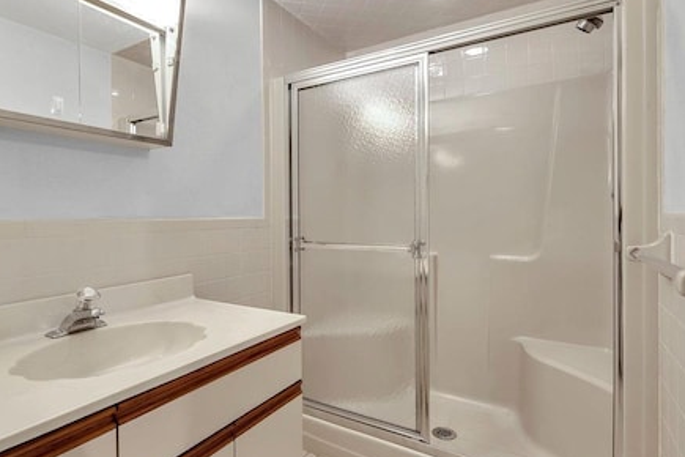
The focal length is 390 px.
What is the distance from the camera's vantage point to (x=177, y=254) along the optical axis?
1418 millimetres

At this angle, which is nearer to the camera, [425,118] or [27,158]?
[27,158]

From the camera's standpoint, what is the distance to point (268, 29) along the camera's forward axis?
187 centimetres

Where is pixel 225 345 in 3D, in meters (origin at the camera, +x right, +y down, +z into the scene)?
(-0.29, 0.28, 0.93)

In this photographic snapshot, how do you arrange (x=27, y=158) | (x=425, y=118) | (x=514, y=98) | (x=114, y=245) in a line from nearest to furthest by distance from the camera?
(x=27, y=158)
(x=114, y=245)
(x=425, y=118)
(x=514, y=98)

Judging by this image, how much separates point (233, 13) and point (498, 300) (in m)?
1.95

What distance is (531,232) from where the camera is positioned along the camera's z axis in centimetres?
211

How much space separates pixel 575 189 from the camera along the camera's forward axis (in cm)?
198

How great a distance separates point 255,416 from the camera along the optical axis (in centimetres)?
102

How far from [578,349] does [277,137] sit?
1785 mm

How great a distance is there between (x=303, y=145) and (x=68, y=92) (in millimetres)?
1085

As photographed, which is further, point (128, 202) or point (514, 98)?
point (514, 98)

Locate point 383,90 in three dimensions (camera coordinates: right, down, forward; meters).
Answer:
(0.18, -0.63, 1.75)

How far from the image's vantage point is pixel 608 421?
4.86ft

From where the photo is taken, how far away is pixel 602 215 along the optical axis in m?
1.92

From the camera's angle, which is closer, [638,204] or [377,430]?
[638,204]

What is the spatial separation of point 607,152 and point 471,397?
4.59 feet

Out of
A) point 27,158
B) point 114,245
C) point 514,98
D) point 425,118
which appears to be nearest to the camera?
point 27,158

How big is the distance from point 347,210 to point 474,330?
3.27ft

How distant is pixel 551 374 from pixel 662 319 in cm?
80

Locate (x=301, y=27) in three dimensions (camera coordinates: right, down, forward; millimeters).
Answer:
(-240, -1139, 2127)

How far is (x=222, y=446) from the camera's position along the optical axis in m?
0.92

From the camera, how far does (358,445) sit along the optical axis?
69.3 inches
